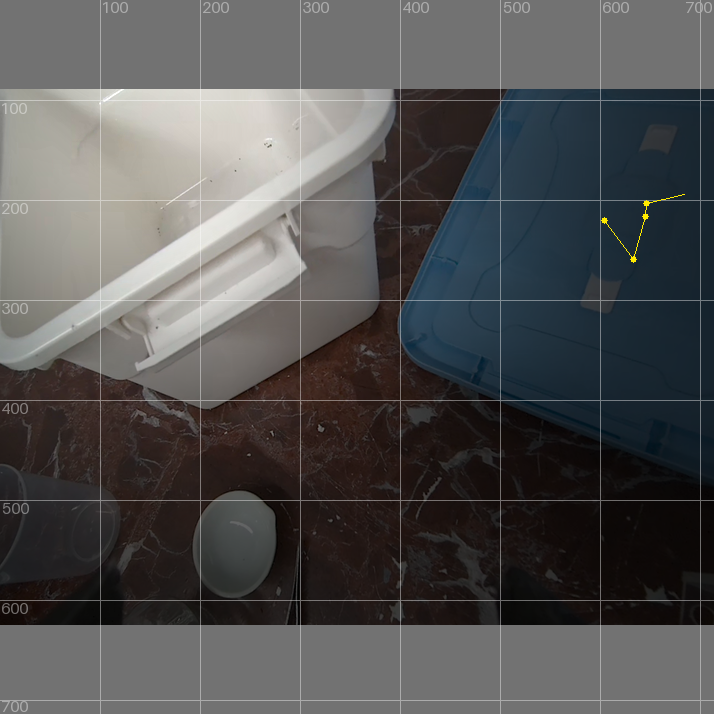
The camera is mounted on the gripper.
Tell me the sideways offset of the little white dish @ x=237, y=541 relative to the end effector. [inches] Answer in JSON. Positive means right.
{"right_in": -1.9}

